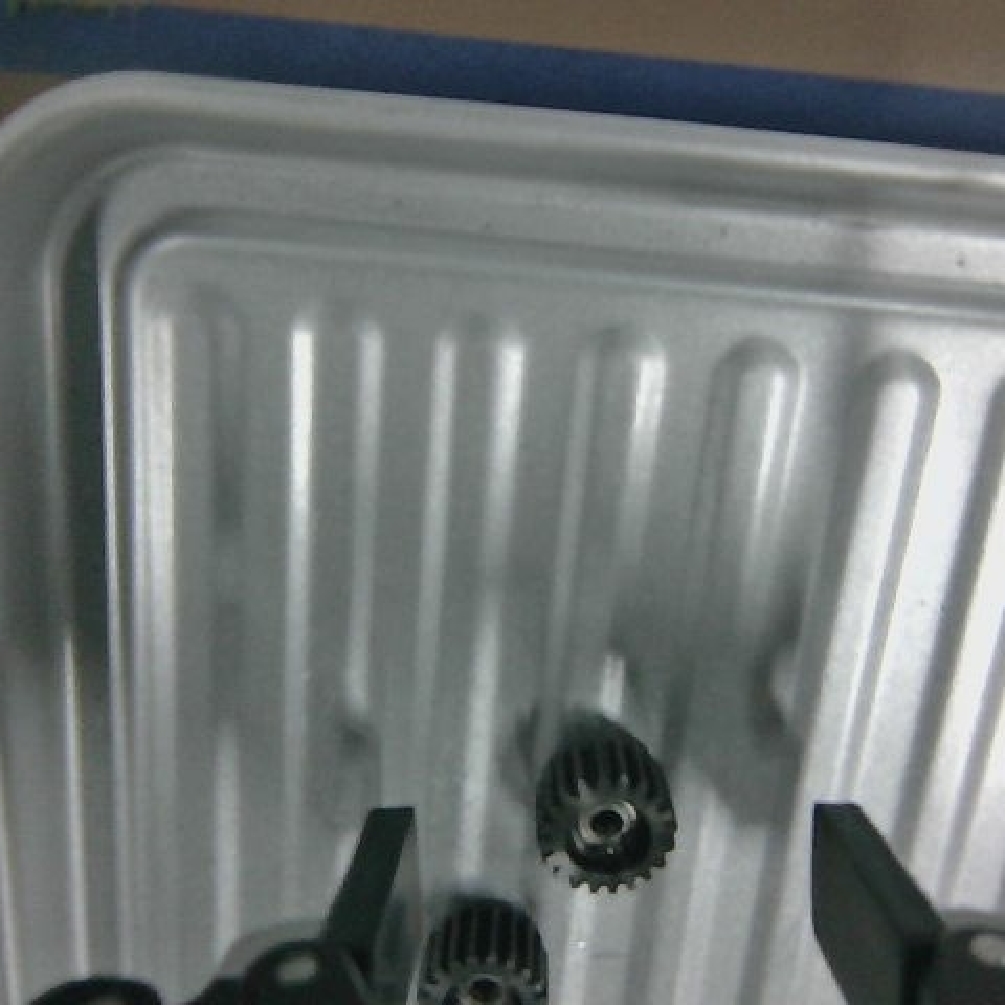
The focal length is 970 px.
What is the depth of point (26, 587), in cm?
14.7
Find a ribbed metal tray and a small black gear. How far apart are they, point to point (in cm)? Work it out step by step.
Ribbed metal tray: at (779, 451), depth ≈ 14.3 cm
Small black gear: at (604, 796), depth ≈ 14.6 cm
Difference in the image plane ≈ 5.8 cm
Depth difference = 14.6 - 14.3 = 0.3 cm
Straight-line distance = √(difference in the image plane² + depth difference²) = √(5.8² + 0.3²) = 5.8 cm
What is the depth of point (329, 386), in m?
0.141
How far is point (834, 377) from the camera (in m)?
0.140
